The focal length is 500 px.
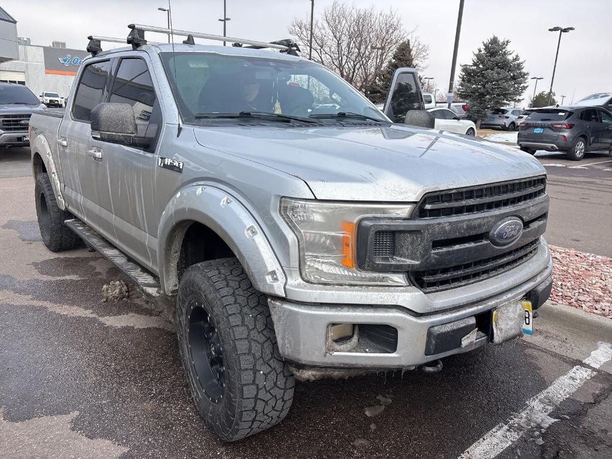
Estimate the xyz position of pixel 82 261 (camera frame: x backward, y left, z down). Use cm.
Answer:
(-512, 229, 33)

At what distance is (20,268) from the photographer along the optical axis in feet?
16.0

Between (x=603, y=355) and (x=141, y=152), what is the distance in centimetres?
333

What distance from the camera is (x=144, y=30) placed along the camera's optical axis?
11.8 feet

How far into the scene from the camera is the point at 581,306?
389 cm

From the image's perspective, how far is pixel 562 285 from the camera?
4297mm

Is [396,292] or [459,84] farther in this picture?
[459,84]

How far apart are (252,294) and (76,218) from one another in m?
3.36

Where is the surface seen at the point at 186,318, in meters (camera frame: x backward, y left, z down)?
(-2.56, 0.61, 0.46)

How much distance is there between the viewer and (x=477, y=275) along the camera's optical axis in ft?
7.61

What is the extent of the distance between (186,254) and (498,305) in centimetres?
168

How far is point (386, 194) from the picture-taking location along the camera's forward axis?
1951 millimetres

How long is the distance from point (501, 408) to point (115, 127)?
2.68m

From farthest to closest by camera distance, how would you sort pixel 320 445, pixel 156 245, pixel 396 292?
pixel 156 245
pixel 320 445
pixel 396 292

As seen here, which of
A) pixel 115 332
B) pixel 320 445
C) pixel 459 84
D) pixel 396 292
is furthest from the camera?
pixel 459 84

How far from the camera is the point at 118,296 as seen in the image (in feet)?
13.6

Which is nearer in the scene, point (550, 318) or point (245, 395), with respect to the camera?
point (245, 395)

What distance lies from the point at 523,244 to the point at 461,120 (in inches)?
649

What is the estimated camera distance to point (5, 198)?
830 cm

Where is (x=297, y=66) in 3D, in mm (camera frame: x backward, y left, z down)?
(-3689, 64, -1205)

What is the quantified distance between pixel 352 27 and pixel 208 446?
104 ft

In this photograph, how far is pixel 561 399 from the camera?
2.91m
